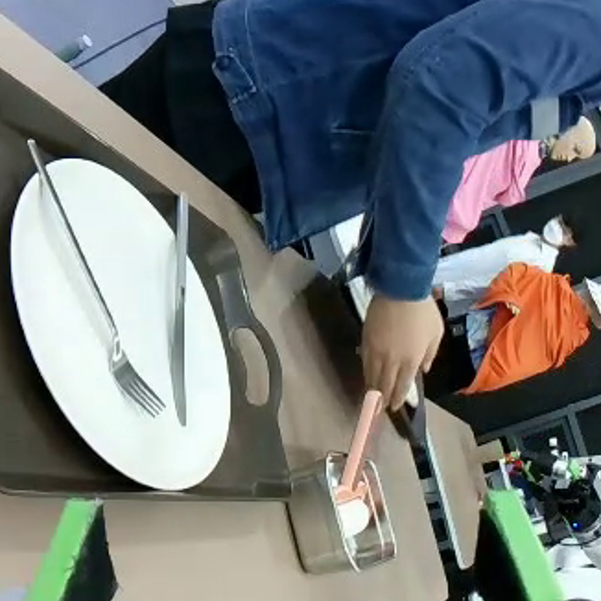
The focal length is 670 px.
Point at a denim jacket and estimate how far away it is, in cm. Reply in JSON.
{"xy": [369, 72], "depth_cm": 74.1}
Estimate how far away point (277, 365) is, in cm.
67.1
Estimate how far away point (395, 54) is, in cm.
72.5
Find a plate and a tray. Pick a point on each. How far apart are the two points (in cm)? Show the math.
Plate: at (128, 242), depth ~ 51.6 cm
Tray: at (17, 441), depth ~ 35.0 cm
Difference across the image ~ 13.3 cm
Depth difference = 51.6 - 35.0 = 16.6 cm
Straight-line distance = sqrt(difference across the image**2 + depth difference**2) = sqrt(13.3**2 + 16.6**2) = 21.3 cm
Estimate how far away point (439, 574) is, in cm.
116.3
